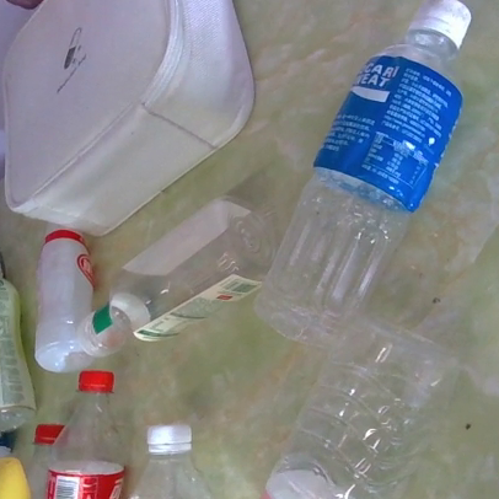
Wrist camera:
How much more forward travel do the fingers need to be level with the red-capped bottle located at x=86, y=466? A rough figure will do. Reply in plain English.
It's 22 cm.
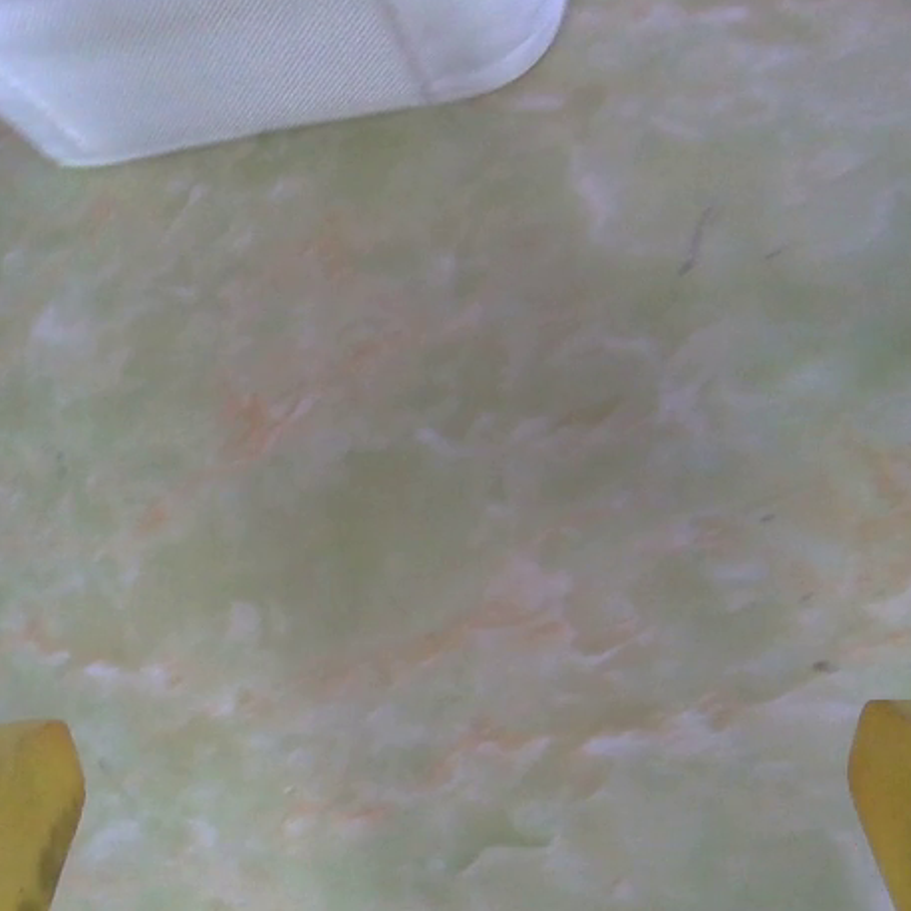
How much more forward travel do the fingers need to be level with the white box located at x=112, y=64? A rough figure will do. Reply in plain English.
It's 24 cm.
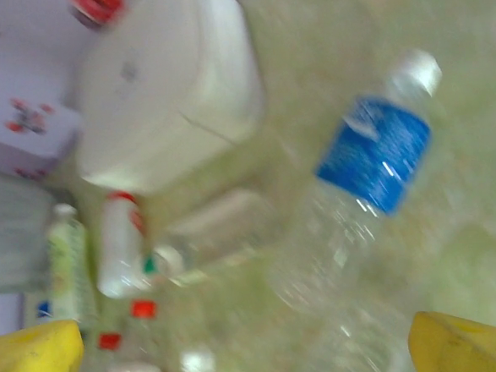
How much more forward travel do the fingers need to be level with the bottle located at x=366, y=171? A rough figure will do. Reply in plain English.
It's 15 cm.
